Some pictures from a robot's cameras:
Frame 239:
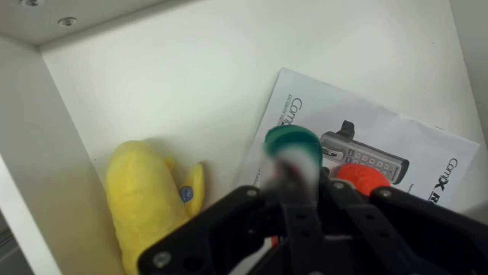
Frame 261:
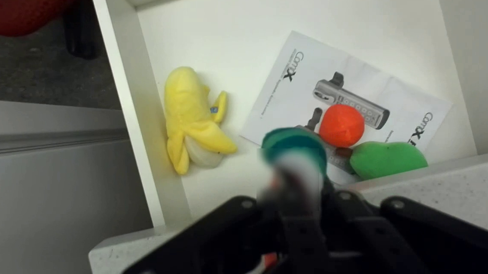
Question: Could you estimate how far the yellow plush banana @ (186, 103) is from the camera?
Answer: around 0.352 meters

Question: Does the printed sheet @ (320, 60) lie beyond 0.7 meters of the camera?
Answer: nope

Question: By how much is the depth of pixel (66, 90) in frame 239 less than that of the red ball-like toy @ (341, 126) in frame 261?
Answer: 0.114 meters

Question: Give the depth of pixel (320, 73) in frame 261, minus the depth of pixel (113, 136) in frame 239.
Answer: 0.147 meters

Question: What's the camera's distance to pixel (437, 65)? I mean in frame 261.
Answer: around 0.383 meters

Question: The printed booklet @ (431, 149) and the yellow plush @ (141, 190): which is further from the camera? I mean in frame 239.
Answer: the printed booklet

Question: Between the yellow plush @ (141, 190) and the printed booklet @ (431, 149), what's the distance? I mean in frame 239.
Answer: around 0.266 meters

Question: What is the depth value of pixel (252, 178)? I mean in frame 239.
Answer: around 0.256 meters

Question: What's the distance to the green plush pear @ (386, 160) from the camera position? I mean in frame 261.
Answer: around 0.341 meters

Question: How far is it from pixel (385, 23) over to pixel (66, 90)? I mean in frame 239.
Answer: around 0.286 meters

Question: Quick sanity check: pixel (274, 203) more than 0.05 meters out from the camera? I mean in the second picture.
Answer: yep

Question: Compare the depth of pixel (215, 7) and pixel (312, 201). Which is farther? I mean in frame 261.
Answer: pixel (215, 7)

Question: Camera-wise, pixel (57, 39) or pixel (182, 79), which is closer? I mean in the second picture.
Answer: pixel (182, 79)

